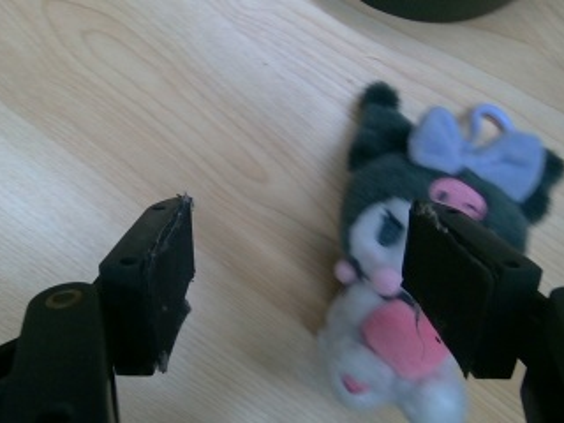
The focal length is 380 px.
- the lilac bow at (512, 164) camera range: 5.9in.
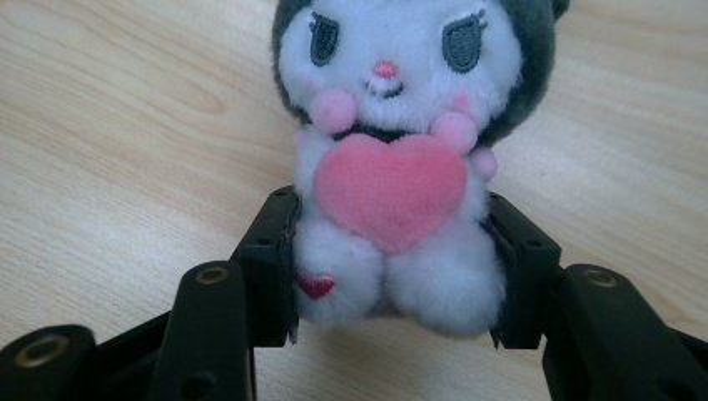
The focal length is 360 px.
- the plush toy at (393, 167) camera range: 2.7in.
